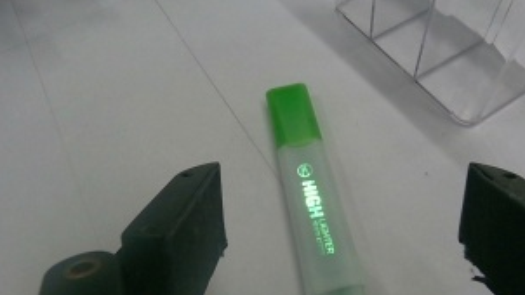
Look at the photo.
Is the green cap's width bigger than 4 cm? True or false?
false
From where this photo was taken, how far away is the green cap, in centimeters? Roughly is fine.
Around 21 cm.
